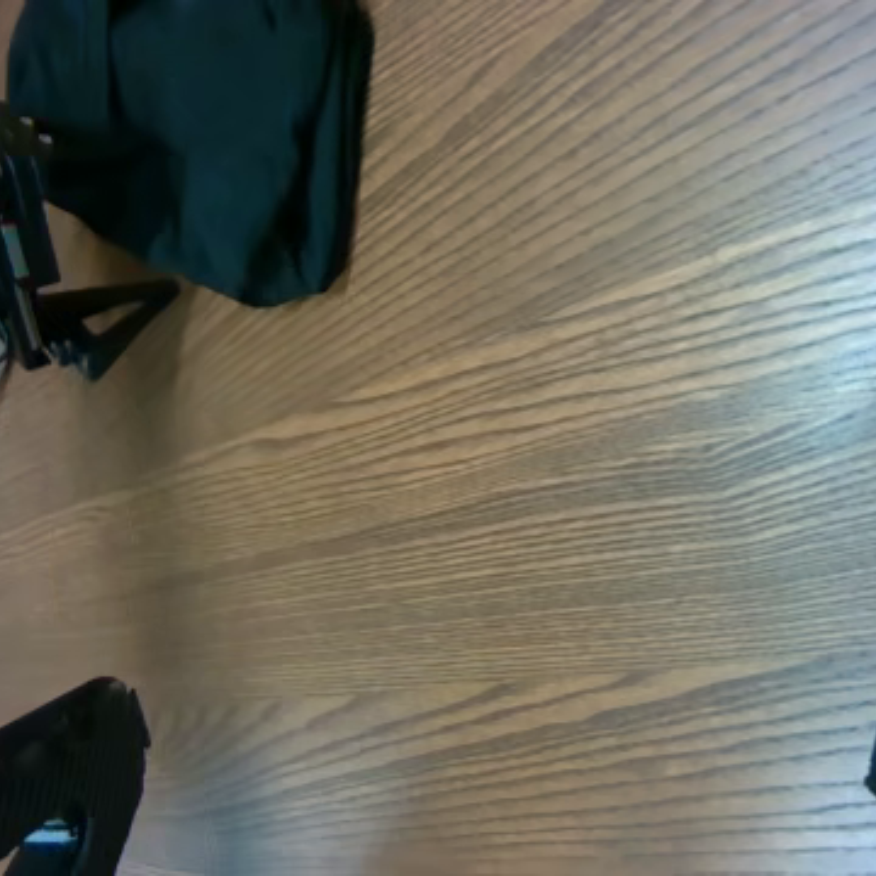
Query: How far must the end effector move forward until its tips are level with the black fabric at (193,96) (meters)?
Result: around 0.385 m
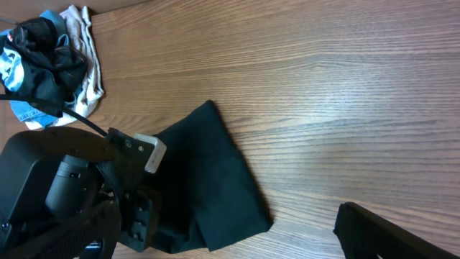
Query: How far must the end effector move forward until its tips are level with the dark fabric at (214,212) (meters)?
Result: around 0.247 m
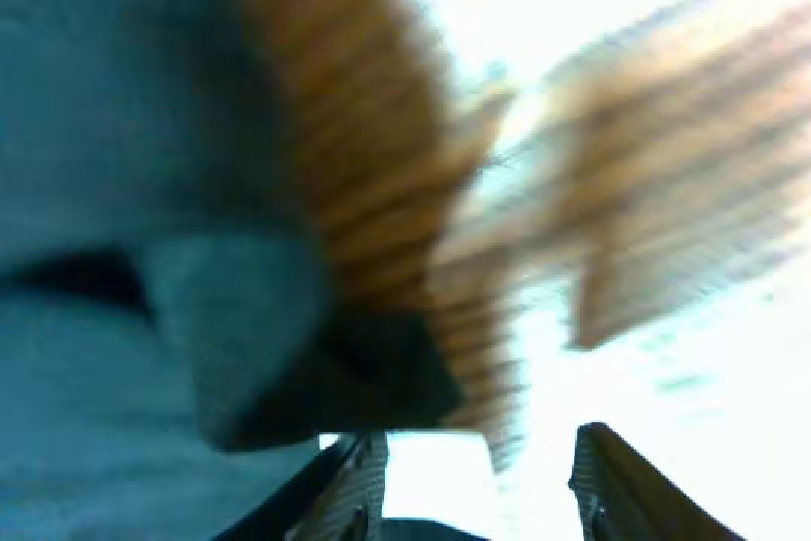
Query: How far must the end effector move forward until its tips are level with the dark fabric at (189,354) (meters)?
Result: around 0.034 m
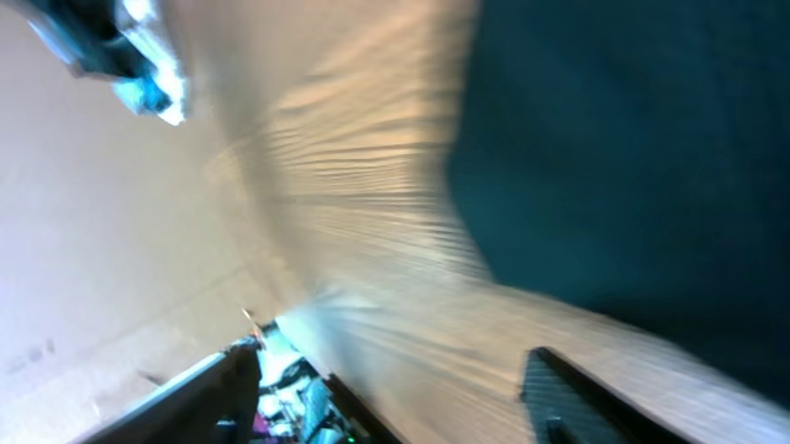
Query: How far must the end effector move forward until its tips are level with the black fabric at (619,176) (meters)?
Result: around 0.027 m
